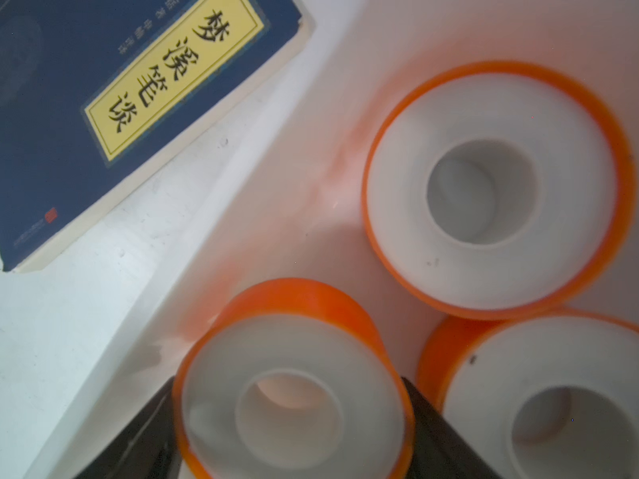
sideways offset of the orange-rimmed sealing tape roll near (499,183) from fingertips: Right: 3 inches
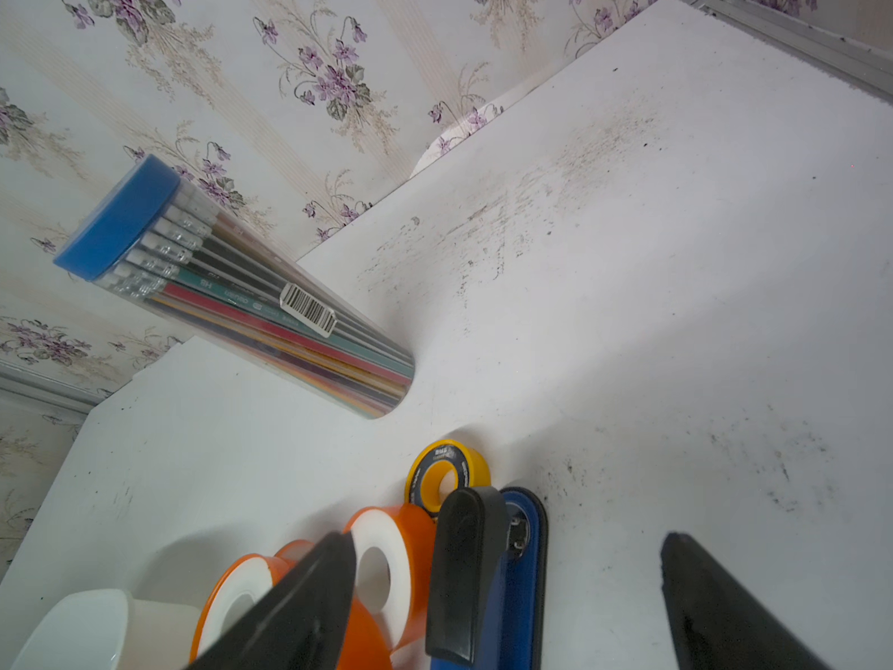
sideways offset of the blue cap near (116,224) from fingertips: Left: 7 inches
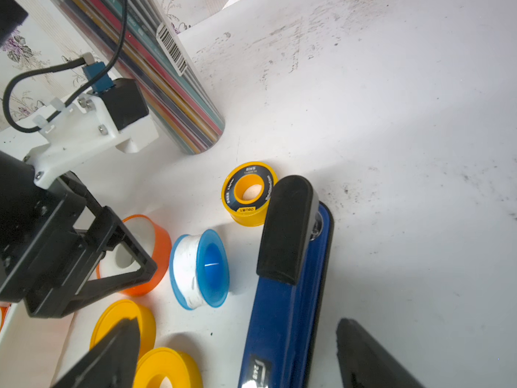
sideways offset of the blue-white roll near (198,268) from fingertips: Left: 1 inch
